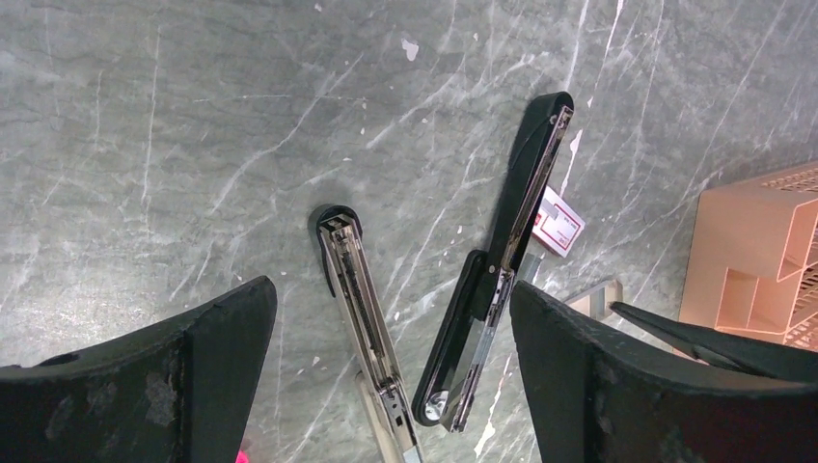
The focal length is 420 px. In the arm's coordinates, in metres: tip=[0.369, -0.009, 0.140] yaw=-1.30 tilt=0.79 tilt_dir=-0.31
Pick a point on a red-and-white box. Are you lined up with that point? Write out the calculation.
Red-and-white box: at (558, 222)
Going straight down, the gripper lands at: (296, 214)
Error right in the image: about 0.224 m
Error up in the image: about -0.026 m
Image right, in the arm's axes = (cos(yaw), sin(yaw)) = (cos(-1.30), sin(-1.30)) = (0.267, -0.964)
Image up, in the arm's axes = (-sin(yaw), cos(yaw)) = (0.964, 0.267)
Move = error right * image right + error up * image up = 0.224 * (0.267, -0.964) + (-0.026) * (0.964, 0.267) = (0.035, -0.223) m
Goal = tip + move = (0.369, -0.009) + (0.035, -0.223) = (0.404, -0.232) m
Distance to move = sqrt(0.035^2 + (-0.223)^2) = 0.226 m
Lined up (within 0.02 m)? 0.226 >= 0.02, so no
